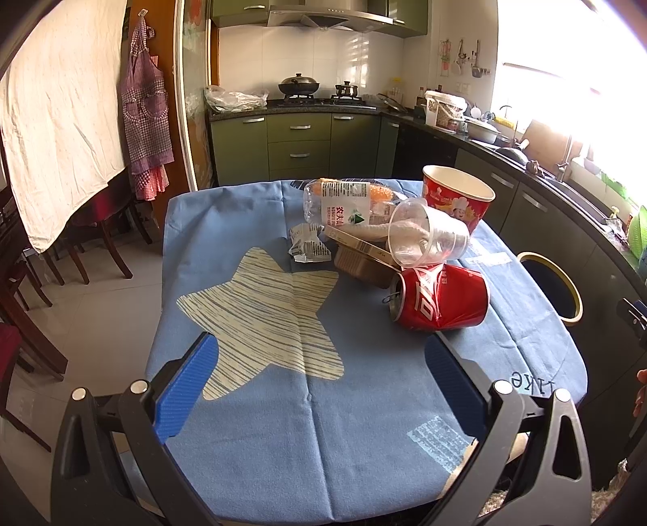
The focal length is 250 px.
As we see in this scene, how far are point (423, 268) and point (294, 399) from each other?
18.7cm

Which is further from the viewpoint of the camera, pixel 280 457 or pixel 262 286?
pixel 262 286

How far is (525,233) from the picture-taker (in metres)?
0.716

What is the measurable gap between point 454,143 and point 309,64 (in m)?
1.537

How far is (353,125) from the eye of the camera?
165.1cm

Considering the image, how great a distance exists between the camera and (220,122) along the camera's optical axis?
1.417m

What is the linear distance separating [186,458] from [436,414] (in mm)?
233

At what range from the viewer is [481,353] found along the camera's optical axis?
0.235m

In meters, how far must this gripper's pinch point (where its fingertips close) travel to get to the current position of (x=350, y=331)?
0.142

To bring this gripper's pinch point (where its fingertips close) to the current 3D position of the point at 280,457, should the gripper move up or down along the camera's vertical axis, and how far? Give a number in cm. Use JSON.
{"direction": "down", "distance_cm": 12.4}

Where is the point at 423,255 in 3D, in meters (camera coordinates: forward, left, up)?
(0.246, -0.107, 0.011)

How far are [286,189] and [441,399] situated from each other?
1.467ft

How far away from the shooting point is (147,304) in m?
1.145

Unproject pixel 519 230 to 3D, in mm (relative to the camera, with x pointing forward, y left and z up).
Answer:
(746, -781, 139)

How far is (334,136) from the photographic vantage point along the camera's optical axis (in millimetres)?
1683

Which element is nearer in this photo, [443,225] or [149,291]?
[443,225]

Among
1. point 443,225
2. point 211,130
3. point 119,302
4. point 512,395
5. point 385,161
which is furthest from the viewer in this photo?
point 385,161

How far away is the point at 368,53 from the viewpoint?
5.425 ft

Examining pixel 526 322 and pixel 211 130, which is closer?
pixel 526 322

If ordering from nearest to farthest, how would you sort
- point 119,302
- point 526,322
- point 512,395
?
point 512,395 → point 526,322 → point 119,302

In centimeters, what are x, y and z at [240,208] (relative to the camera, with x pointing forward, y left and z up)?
(45.2, 15.5, 10.9)

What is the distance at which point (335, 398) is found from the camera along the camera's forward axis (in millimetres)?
205

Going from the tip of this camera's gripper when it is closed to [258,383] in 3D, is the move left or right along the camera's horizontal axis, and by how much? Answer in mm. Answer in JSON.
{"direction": "left", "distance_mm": 59}

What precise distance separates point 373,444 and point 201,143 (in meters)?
1.676

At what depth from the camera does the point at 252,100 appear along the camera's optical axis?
1.476 meters

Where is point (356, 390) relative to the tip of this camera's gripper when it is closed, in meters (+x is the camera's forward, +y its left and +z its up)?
(0.082, -0.033, -0.082)

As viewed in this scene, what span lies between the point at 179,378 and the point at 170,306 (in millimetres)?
245
